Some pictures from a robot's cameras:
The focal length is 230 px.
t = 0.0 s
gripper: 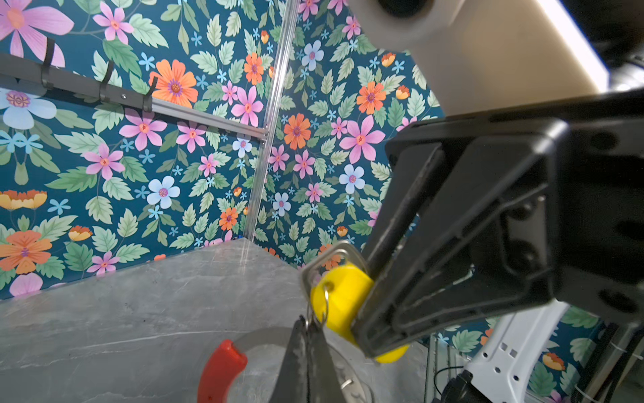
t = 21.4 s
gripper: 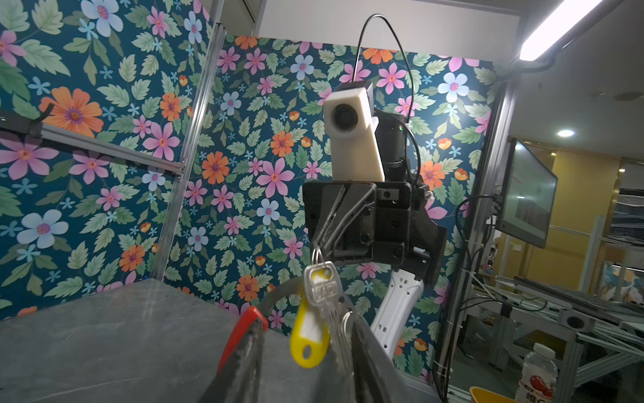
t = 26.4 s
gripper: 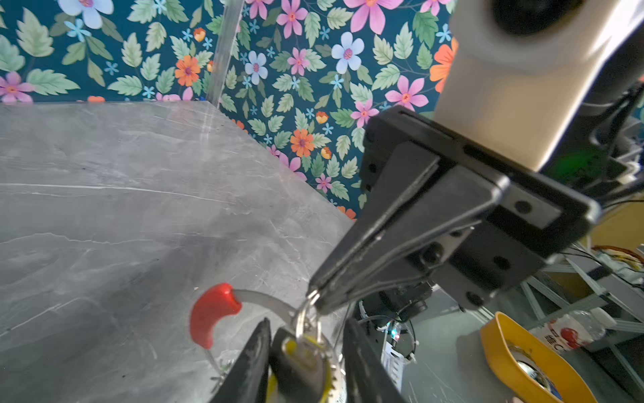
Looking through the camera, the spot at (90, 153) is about 42 centimeters away.
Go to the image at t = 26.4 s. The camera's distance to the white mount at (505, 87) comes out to 9 centimeters.
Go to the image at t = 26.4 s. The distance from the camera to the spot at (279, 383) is 8 centimeters.
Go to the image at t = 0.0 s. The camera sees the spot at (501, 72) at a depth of 8 centimeters.
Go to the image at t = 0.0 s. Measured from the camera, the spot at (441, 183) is 10 centimeters away.
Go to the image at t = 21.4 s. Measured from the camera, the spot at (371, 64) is 76 centimeters away.
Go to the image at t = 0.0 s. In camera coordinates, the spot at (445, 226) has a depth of 7 centimeters.
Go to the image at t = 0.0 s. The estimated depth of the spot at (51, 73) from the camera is 38 centimeters.
